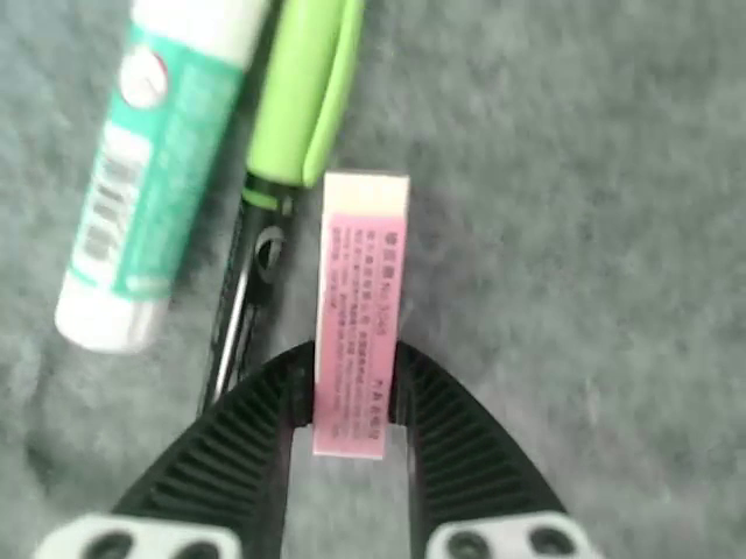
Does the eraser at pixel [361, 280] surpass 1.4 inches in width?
No
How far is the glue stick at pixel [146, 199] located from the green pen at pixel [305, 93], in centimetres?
3.5 centimetres
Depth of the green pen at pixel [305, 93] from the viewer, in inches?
3.8 inches
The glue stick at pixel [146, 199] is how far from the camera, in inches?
3.8 inches
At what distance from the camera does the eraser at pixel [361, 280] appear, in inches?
4.1 inches
